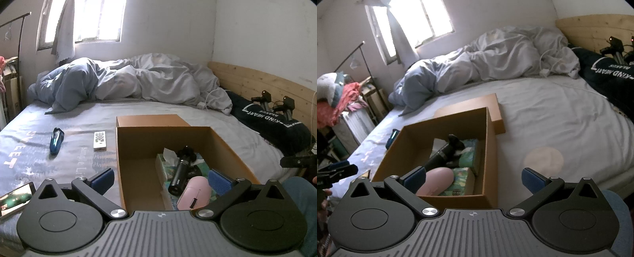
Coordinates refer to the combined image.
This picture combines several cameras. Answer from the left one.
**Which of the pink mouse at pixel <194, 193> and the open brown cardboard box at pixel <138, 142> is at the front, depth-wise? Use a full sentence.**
Between the open brown cardboard box at pixel <138, 142> and the pink mouse at pixel <194, 193>, the nearer to the camera turns out to be the pink mouse.

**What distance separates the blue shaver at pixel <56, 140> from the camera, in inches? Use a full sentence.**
Measured from the camera, the blue shaver at pixel <56, 140> is 16.5in away.

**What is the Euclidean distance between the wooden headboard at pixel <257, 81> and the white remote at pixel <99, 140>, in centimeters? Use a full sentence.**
The distance of the wooden headboard at pixel <257, 81> from the white remote at pixel <99, 140> is about 123.9cm.

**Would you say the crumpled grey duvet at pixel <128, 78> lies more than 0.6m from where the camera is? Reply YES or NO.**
YES

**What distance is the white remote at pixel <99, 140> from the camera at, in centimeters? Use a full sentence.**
The distance from the camera to the white remote at pixel <99, 140> is 48.7cm.

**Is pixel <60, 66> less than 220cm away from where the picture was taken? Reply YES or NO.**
YES

